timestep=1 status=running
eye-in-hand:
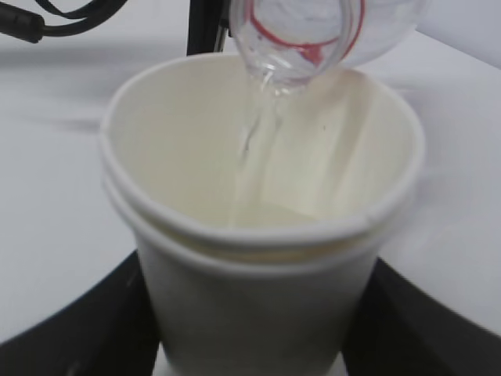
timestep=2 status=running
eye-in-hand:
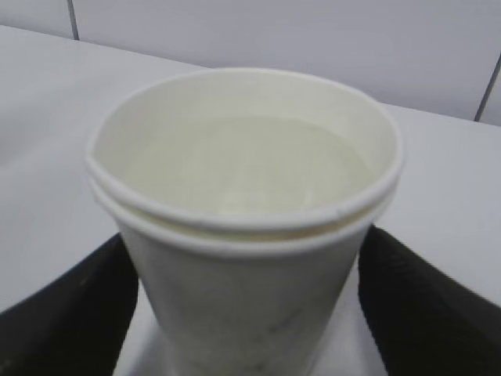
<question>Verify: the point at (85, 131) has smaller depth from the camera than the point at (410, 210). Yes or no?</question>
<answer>no</answer>
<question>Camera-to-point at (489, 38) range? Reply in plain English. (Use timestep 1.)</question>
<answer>42.9 cm, roughly.</answer>
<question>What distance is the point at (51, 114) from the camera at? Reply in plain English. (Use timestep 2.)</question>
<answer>That's 28.3 cm.</answer>
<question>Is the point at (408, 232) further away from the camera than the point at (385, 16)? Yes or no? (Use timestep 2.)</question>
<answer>no</answer>
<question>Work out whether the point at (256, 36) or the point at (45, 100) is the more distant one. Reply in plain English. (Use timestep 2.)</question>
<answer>The point at (256, 36).</answer>
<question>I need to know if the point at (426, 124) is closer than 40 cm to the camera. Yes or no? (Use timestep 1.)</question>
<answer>yes</answer>
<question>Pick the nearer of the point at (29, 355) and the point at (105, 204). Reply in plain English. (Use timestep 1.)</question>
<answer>The point at (29, 355) is the nearer one.</answer>
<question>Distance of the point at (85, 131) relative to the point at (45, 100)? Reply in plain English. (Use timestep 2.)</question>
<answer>Close to 6.9 cm.</answer>
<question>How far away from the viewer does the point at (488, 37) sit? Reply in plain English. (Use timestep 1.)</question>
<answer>43.0 cm.</answer>
